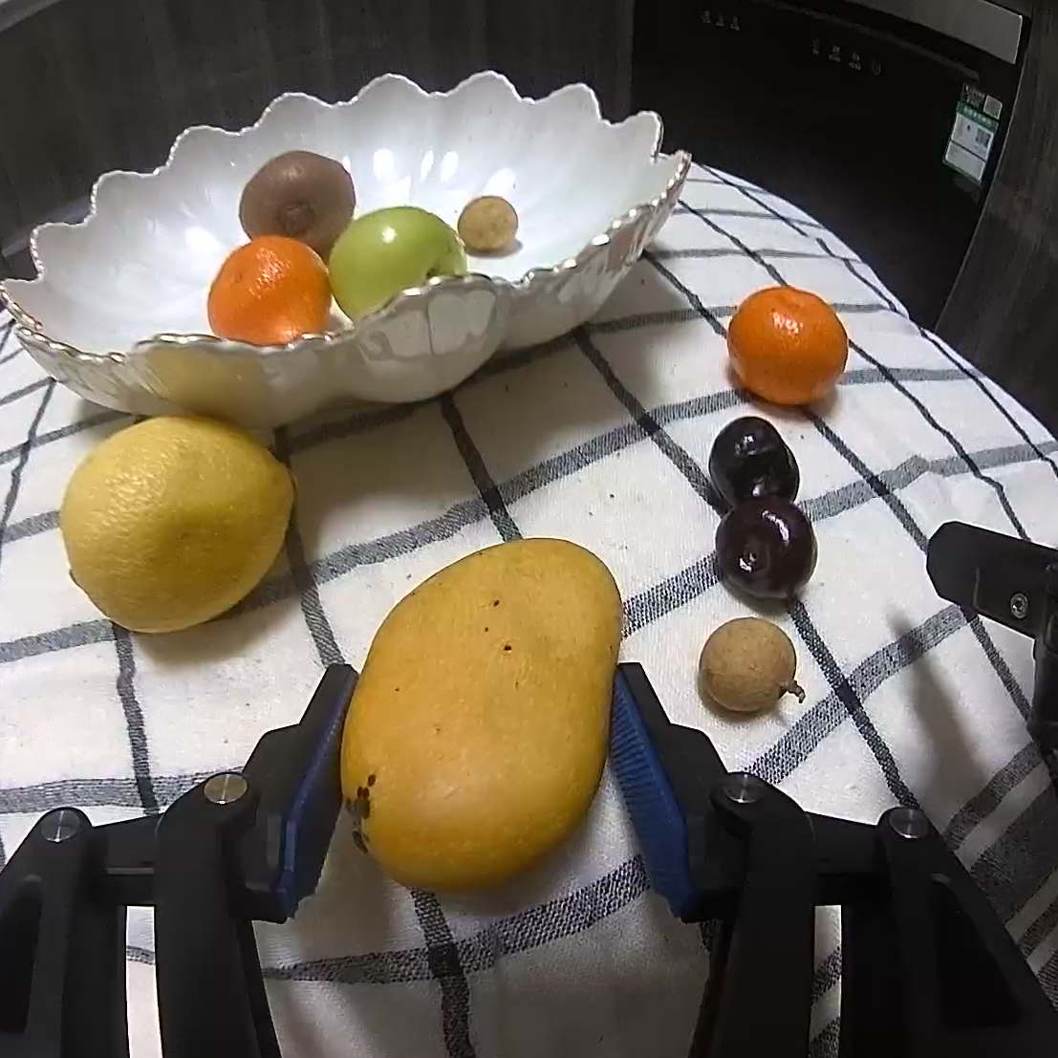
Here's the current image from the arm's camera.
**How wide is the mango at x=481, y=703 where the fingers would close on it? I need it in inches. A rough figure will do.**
2 in.

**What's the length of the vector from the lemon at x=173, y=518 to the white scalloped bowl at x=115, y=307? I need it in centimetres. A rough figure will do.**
17 cm.

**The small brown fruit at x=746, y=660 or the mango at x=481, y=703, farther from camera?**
The small brown fruit.

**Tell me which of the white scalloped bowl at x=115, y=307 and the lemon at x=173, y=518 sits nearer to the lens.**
The lemon.

